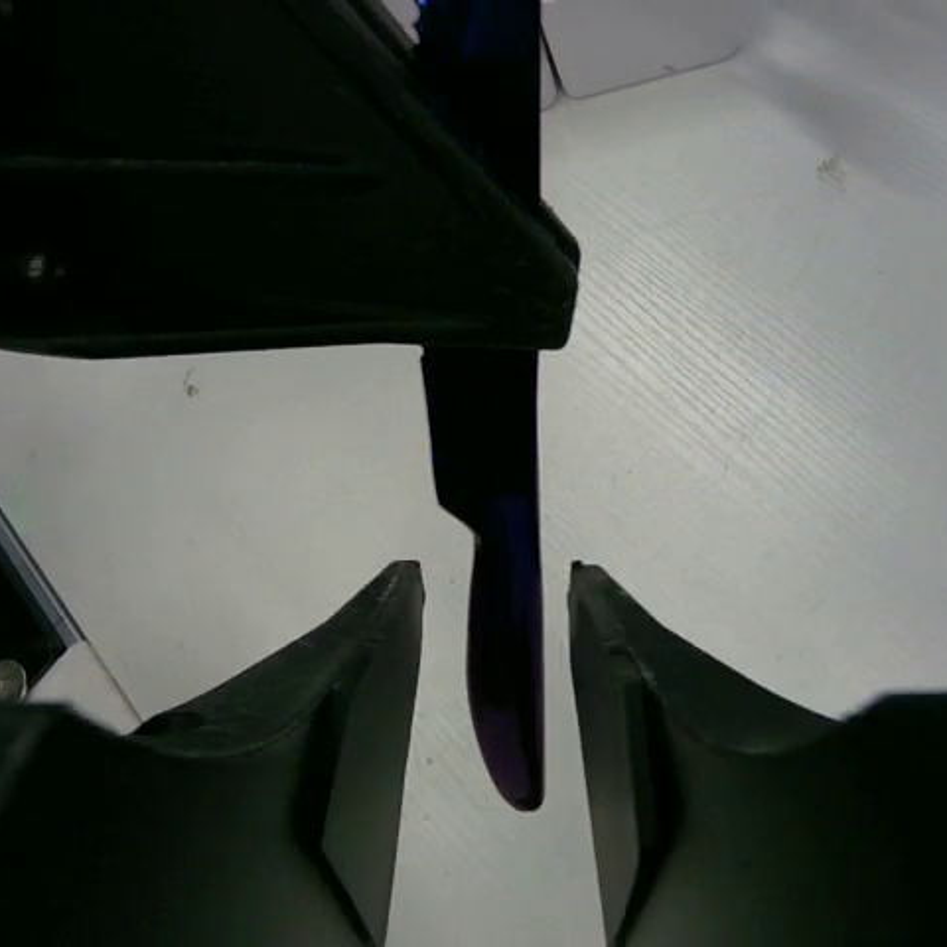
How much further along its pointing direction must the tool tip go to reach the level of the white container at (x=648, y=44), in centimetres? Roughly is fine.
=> The forward distance from the fingertips along the tool axis to the white container at (x=648, y=44) is 32 centimetres.
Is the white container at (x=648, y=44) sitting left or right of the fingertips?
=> To line up with the white container at (x=648, y=44), the gripper must shift right.
